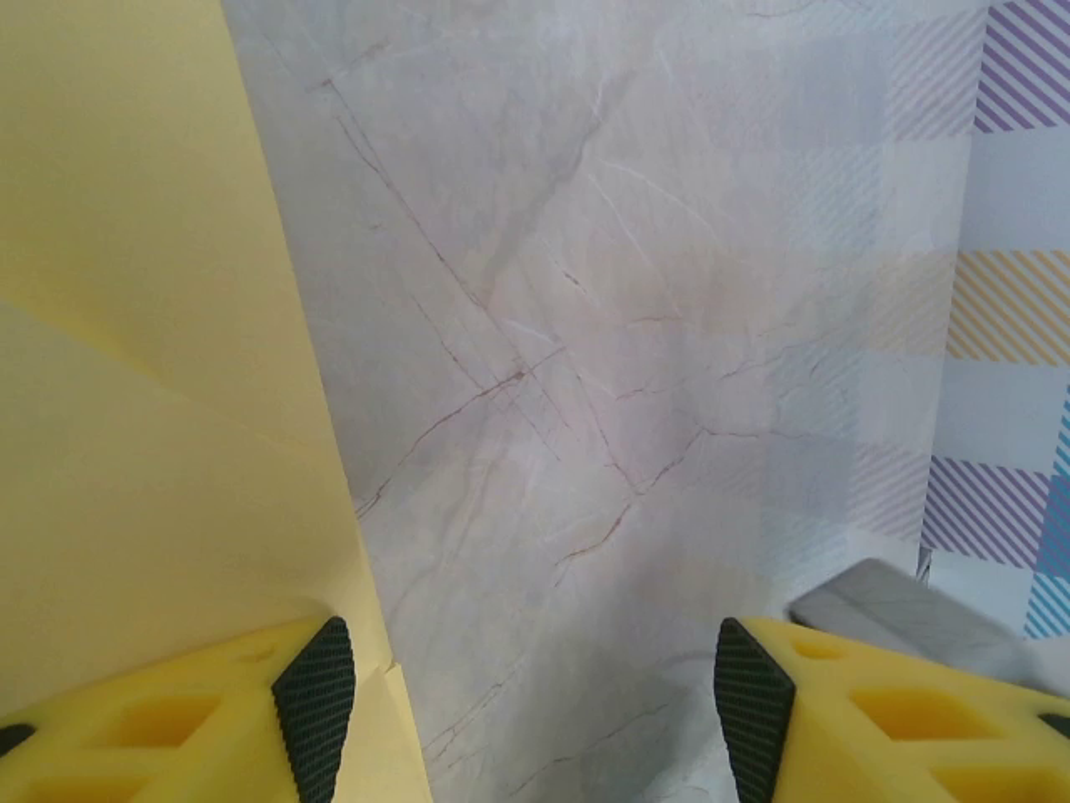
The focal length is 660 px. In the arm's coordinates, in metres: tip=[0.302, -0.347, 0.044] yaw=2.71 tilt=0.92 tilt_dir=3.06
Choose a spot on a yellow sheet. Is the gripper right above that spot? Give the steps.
Yellow sheet: at (176, 509)
Spot straight below the gripper: (406, 597)
Gap right in the picture: about -0.035 m
Gap up in the picture: about 0.025 m
Picture right, in the arm's axes = (cos(yaw), sin(yaw)) = (cos(2.71), sin(2.71)) = (-0.908, 0.418)
Picture up, in the arm's axes = (-sin(yaw), cos(yaw)) = (-0.418, -0.908)
Move = gap right * picture right + gap up * picture up = -0.035 * (-0.908, 0.418) + 0.025 * (-0.418, -0.908) = (0.021, -0.037) m
New position = tip + move = (0.302, -0.347) + (0.021, -0.037) = (0.323, -0.384) m
Distance to move = sqrt(0.021^2 + (-0.037)^2) = 0.043 m
Lined up (within 0.02 m)? 0.043 >= 0.02, so no
